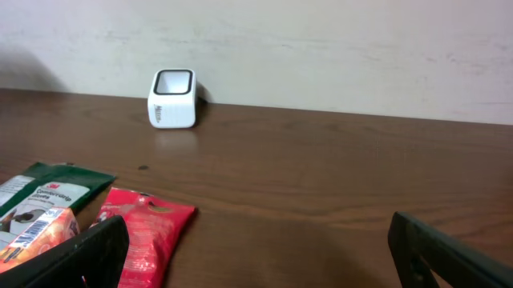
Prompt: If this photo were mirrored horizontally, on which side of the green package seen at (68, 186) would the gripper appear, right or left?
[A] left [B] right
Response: [A] left

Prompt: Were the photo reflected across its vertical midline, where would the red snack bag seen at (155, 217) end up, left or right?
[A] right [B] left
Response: [A] right

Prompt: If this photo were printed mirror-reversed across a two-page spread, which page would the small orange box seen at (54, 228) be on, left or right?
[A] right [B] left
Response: [A] right

